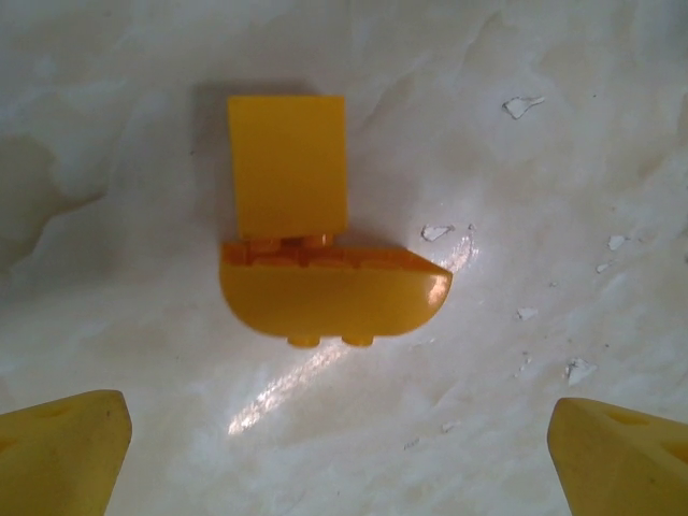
With the gripper fingers opening to 0.014 m, is the square yellow lego @ x=288, y=167 narrow enough to fit between them? True or false? -> false
Looking at the picture, is the square yellow lego @ x=288, y=167 down or up from the rounded yellow lego @ x=333, y=292? Just say which. -> up
